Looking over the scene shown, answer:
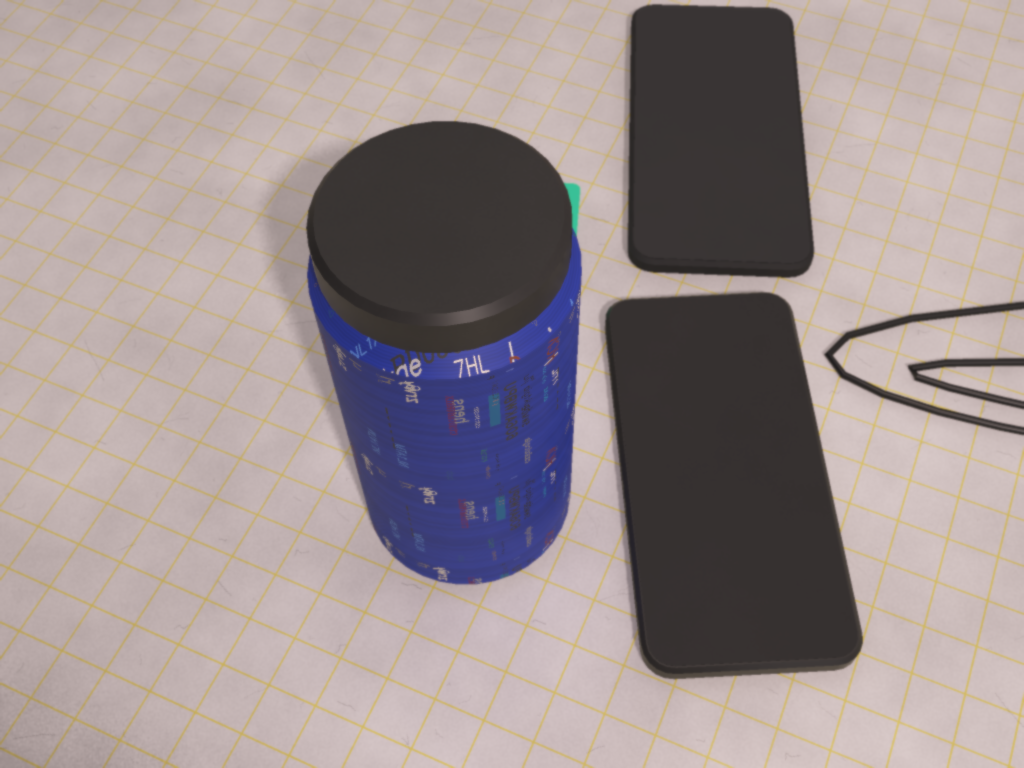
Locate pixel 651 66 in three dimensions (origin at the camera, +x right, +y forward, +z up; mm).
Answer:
(60, 510, 137)

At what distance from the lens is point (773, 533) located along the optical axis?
0.39 metres

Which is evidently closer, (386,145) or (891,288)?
(386,145)

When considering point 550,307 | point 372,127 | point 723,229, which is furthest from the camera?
point 372,127

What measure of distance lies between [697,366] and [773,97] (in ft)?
0.47

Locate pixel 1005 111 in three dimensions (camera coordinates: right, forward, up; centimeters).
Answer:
(21.0, 50.3, 11.6)

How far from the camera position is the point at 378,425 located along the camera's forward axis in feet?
1.01

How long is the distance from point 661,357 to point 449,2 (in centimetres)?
22.0

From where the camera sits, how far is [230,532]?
404 millimetres

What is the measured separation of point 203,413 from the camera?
43.0cm

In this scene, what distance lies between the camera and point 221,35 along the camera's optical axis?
537 mm

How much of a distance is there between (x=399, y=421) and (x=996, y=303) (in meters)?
0.26

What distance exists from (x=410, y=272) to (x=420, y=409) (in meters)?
0.04

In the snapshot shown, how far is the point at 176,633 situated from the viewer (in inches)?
15.16

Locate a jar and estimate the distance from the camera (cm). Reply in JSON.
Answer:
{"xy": [452, 341], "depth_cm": 27.2}

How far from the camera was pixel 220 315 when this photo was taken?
0.45m

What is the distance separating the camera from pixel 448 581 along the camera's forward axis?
0.39 meters

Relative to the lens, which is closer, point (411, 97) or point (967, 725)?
point (967, 725)
